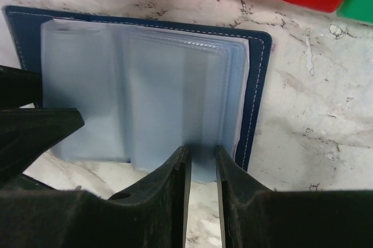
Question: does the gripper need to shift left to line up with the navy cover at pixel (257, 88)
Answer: nope

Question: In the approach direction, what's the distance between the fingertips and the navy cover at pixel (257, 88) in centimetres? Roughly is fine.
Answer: 2 cm

